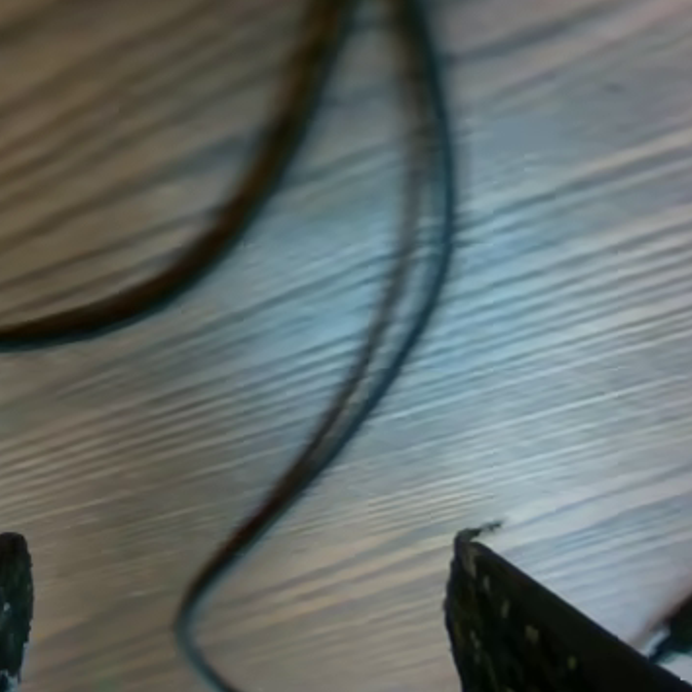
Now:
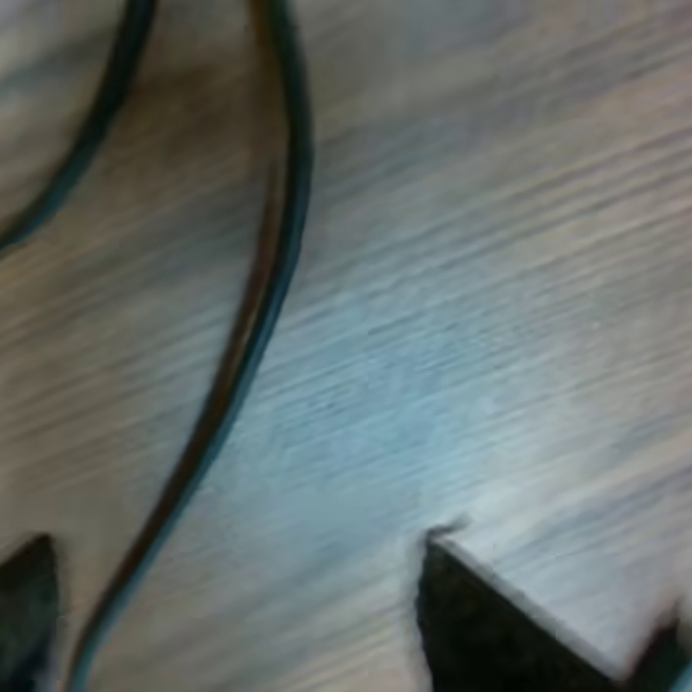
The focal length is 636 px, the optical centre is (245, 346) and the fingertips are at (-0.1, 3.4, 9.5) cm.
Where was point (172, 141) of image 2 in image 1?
[322, 212]
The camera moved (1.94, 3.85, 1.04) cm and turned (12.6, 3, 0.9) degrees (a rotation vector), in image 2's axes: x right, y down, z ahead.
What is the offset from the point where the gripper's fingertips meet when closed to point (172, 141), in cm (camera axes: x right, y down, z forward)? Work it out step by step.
Same point in image 1: (322, 212)
Lens distortion: small
Without the rotation = (322, 212) rotated by (-12.6, -3, -0.9) degrees = (286, 353)
Parallax in y = 353 - 141 = 212 px
Pixels from centre = 353 - 346 = 7 px
Depth = (focal length × move down - pixels from centre × move ahead) / parallax = (636 × 3.85 - 7 × 1.04) / 212 = (2448.6 - 7.28) / 212 = 2441.32 / 212 = 11.5 cm
Right of the camera = (x - centre x) × depth / focal length = (172 - 245) × 11.5 / 636 = -1.3 cm
Down from the camera = (y - centre y) × depth / focal length = (141 - 346) × 11.5 / 636 = -3.7 cm
From the fingertips = (right, down, depth) - fingertips = (-1.3, -3.7, 11.5) - (-0.1, 3.4, 9.5) = (-1.2, -7.1, 2.0) cm
Would closing now pinch that exact spot? no
